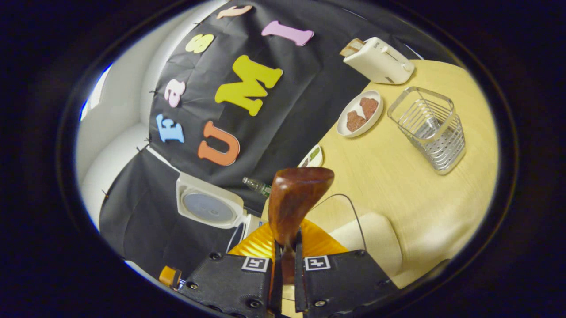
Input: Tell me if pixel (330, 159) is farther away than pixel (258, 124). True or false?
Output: false
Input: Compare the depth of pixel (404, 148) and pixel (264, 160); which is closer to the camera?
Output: pixel (404, 148)
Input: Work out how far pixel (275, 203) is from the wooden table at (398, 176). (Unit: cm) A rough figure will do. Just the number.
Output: 24
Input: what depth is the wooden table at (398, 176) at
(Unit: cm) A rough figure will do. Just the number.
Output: 19
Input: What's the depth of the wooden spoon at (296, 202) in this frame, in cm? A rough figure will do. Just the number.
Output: 7
